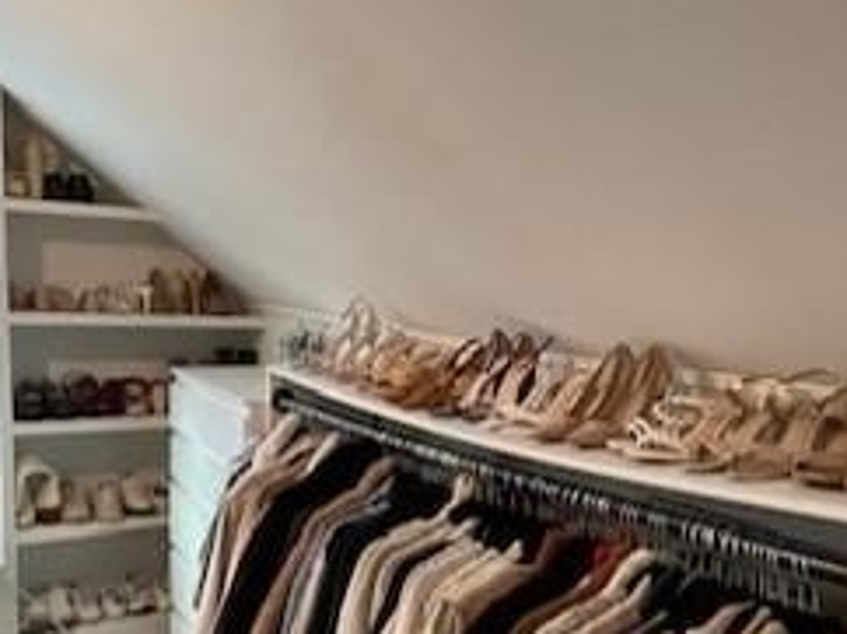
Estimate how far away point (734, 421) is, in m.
1.40
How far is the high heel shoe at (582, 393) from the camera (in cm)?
168.1
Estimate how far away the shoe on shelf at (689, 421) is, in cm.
148.0
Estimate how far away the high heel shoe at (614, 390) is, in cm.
167.7
